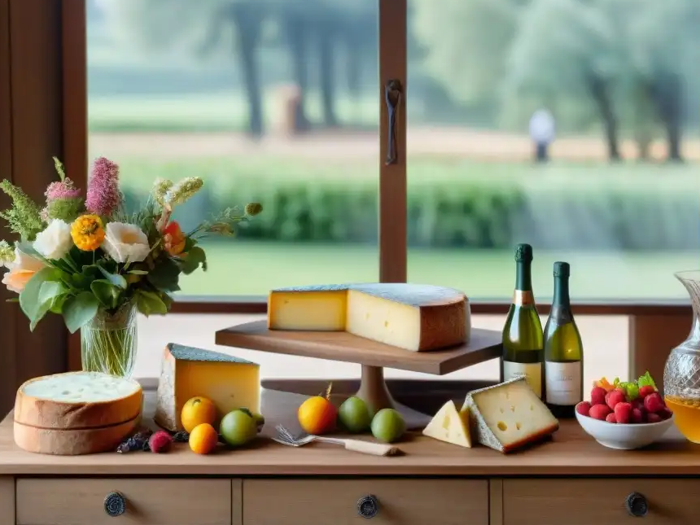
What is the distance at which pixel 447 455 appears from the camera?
6.24ft

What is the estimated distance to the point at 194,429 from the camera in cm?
195

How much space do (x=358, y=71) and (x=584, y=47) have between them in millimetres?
591

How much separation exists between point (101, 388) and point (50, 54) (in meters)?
1.00

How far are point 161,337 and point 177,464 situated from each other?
0.82 m

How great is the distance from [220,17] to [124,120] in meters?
0.38

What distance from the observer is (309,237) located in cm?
263

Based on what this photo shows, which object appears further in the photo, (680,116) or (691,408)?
(680,116)

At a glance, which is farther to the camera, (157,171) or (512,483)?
(157,171)

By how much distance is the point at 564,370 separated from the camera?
2.07 metres

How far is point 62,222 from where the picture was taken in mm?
1989

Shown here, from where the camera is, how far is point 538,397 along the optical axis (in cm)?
202

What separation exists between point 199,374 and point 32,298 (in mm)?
378

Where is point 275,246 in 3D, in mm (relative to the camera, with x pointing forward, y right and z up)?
(2637, -202, 44)

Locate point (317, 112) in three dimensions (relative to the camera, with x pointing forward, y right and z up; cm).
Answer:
(258, -9, 40)

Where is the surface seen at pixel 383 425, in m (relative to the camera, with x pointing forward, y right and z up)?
(1.97, 0.07, -0.33)

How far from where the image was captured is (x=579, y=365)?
208 cm

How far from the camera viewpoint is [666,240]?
257 cm

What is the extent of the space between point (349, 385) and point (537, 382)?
2.06 feet

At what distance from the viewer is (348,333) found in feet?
7.14

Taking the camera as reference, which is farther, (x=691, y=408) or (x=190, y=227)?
(x=190, y=227)
